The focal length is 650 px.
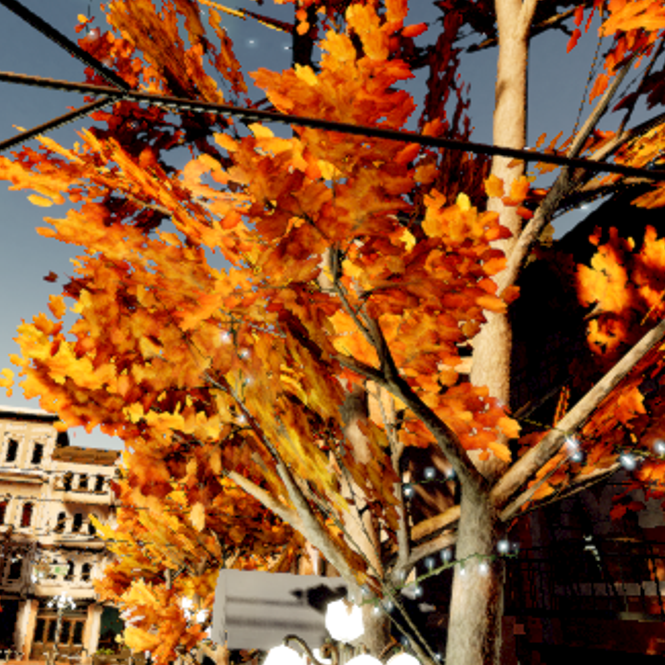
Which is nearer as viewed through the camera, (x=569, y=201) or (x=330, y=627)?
(x=330, y=627)

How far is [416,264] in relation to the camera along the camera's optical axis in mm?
3652

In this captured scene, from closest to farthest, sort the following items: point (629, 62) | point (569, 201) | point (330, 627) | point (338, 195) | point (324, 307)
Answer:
point (338, 195) → point (629, 62) → point (324, 307) → point (330, 627) → point (569, 201)

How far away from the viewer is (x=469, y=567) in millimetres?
4771

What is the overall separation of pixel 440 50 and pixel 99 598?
129 ft

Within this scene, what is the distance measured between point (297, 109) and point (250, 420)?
8.01 ft

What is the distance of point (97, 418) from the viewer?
18.2 feet

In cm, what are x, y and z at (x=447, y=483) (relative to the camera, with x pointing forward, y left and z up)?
(1190, -188, -258)

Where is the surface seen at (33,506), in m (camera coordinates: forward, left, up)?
(39.38, 18.87, -10.87)

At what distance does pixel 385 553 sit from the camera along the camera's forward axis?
5.86m

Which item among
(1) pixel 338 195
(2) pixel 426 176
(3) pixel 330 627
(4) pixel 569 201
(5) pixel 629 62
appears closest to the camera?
(2) pixel 426 176

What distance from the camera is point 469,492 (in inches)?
187

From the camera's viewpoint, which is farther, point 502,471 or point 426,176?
point 502,471

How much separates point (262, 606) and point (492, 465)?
8.23 metres

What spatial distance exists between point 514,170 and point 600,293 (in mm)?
1758

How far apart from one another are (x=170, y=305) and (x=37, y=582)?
129 ft

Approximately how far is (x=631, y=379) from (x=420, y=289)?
1.76 meters

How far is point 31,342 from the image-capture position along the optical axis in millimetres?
5544

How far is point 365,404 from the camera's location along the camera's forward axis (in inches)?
253

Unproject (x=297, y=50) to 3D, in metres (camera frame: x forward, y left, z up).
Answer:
(8.10, 0.47, 3.58)

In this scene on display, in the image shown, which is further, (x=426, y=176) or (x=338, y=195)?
(x=338, y=195)

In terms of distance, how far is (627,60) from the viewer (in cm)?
313

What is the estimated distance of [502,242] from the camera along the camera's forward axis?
5.32 meters
